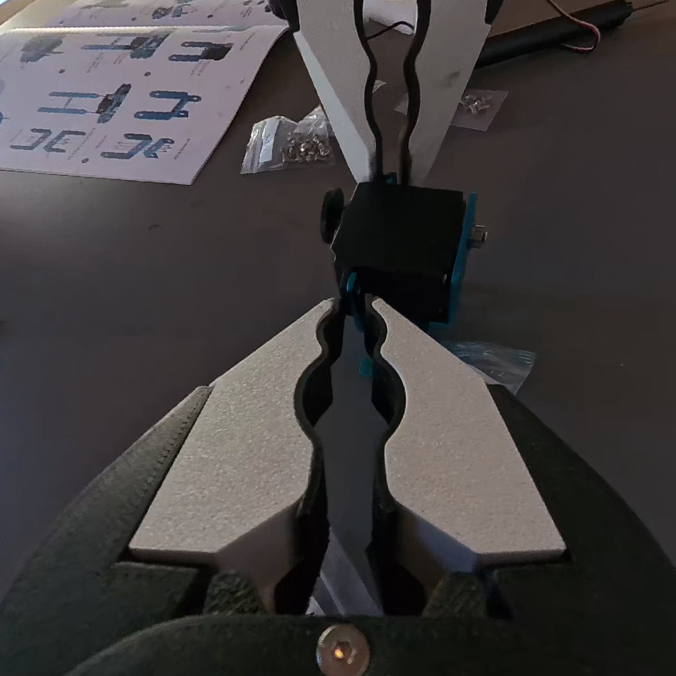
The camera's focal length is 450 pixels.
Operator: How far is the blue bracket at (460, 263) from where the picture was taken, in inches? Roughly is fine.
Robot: 6 inches
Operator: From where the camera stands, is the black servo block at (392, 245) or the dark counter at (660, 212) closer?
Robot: the black servo block
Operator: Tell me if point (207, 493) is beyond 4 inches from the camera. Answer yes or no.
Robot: no
